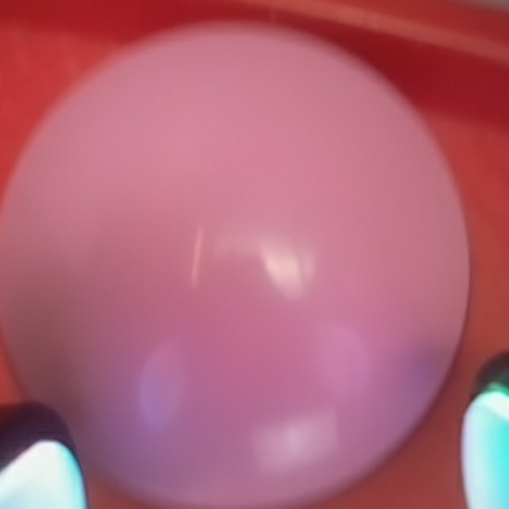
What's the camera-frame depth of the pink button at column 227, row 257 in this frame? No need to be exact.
7 centimetres
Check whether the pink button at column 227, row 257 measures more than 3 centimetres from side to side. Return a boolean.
True
